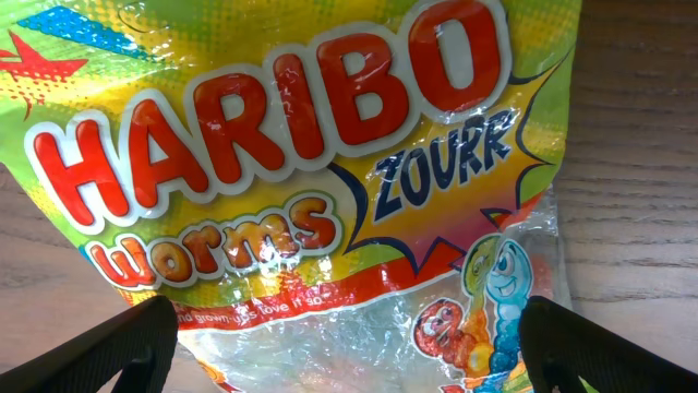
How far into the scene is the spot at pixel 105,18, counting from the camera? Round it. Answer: ~7 centimetres
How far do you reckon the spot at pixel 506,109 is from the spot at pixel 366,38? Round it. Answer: ~4 centimetres
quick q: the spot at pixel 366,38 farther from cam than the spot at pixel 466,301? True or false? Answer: false
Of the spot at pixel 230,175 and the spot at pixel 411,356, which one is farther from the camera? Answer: the spot at pixel 411,356
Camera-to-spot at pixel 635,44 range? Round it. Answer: ~9 centimetres
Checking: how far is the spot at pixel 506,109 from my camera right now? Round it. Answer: ~8 centimetres
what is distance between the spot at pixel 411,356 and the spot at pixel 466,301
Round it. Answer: ~2 centimetres
